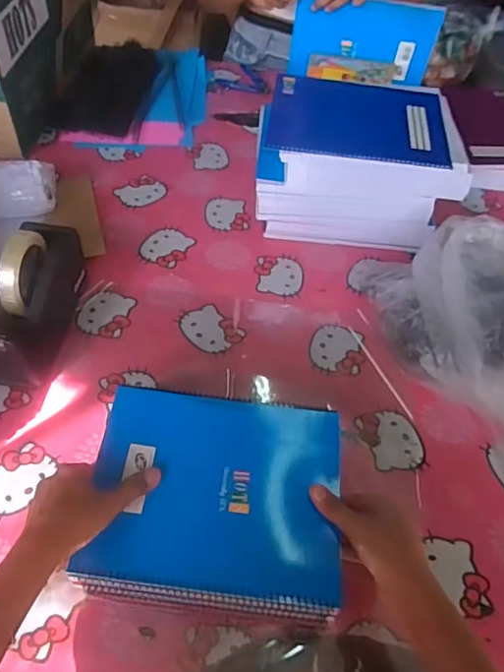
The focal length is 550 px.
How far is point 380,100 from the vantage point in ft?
2.73

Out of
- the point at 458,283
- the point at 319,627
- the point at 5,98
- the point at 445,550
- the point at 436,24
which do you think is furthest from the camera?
the point at 436,24

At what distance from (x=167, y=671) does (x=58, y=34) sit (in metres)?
1.08

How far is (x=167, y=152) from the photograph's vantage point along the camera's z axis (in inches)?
39.62

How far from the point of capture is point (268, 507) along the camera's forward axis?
1.761 feet

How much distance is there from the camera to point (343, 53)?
1.04 meters

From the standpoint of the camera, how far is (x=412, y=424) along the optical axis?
2.232ft

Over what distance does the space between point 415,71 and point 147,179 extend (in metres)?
0.55

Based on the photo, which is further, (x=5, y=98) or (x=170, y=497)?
(x=5, y=98)

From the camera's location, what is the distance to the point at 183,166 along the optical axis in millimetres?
981

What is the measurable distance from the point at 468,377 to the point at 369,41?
2.293 feet

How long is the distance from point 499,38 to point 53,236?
2.20 metres

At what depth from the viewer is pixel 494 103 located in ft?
3.57

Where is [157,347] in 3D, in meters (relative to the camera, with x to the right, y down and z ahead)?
(-0.126, 0.016, 0.726)

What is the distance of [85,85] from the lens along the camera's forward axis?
1088mm

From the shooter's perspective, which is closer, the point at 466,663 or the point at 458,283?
the point at 466,663

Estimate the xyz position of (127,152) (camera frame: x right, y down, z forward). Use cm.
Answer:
(-22.8, -33.5, 99.6)

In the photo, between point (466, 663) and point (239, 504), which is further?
point (239, 504)

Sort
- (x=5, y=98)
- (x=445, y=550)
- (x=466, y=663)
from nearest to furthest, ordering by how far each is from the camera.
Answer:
1. (x=466, y=663)
2. (x=445, y=550)
3. (x=5, y=98)

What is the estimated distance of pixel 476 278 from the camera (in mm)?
693

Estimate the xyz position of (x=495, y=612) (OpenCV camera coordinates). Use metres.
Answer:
(0.245, 0.278, 0.559)

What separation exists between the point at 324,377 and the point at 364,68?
0.67 meters

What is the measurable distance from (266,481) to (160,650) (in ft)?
0.61
